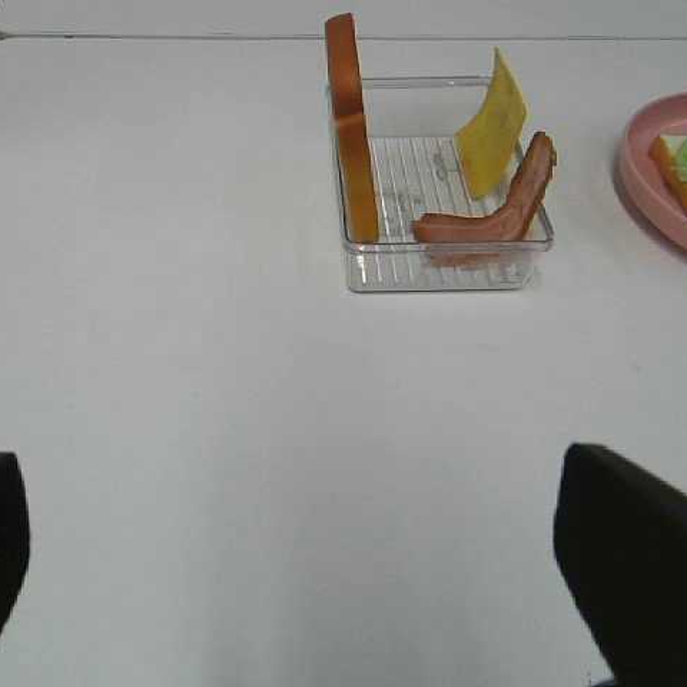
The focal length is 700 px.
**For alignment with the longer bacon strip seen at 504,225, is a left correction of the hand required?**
No

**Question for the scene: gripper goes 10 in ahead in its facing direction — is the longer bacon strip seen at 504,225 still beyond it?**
Yes

